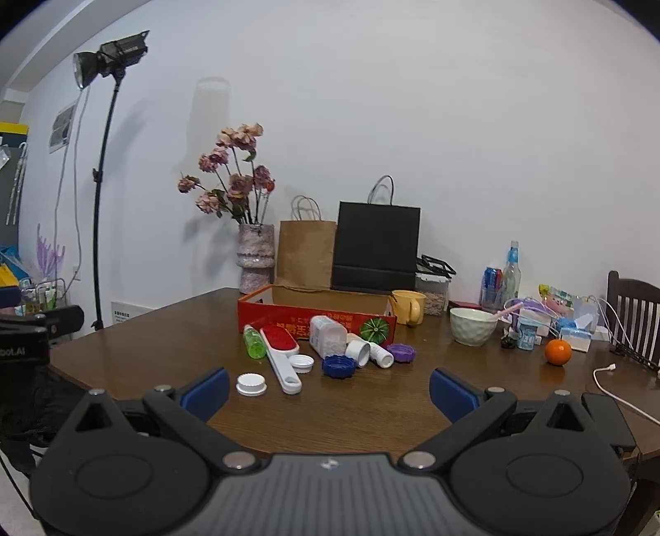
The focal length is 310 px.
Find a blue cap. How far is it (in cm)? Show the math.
Position in the image: (339, 365)
Edges: (322, 366), (357, 368)
Size in pixels = √((357 − 322)² + (368 − 366)²) = 35 px
Real size ≈ 5.5 cm
Depth = focal length × real size ÷ size in pixels = 310 × 5.5 ÷ 35 = 48.7 cm
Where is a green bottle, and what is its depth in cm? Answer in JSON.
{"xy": [254, 341], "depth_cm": 52.5}
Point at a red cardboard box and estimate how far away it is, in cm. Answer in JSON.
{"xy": [263, 314], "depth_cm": 62.5}
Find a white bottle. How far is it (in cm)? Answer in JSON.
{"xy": [327, 335], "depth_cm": 52.7}
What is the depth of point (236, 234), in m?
1.129
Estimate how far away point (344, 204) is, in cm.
92.5
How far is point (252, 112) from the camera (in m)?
1.025
